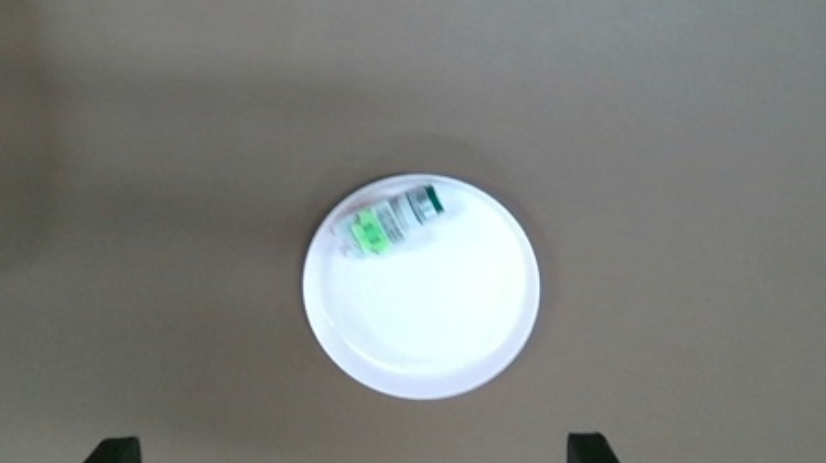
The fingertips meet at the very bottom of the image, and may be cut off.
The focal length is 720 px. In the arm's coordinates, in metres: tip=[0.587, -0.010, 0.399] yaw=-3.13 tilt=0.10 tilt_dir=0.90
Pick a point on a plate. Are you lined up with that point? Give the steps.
Plate: at (428, 318)
Where the gripper would land: (417, 161)
Gap right in the picture: about 0.009 m
Gap up in the picture: about -0.129 m
Picture right, in the arm's axes = (cos(yaw), sin(yaw)) = (cos(-3.13), sin(-3.13)) = (-1.000, -0.012)
Picture up, in the arm's axes = (-sin(yaw), cos(yaw)) = (0.012, -1.000)
Move = gap right * picture right + gap up * picture up = 0.009 * (-1.000, -0.012) + (-0.129) * (0.012, -1.000) = (-0.011, 0.129) m
Goal = tip + move = (0.587, -0.010) + (-0.011, 0.129) = (0.576, 0.119) m
Length of the move = sqrt((-0.011)^2 + 0.129^2) = 0.129 m
Lined up (within 0.02 m)? 0.129 >= 0.02, so no
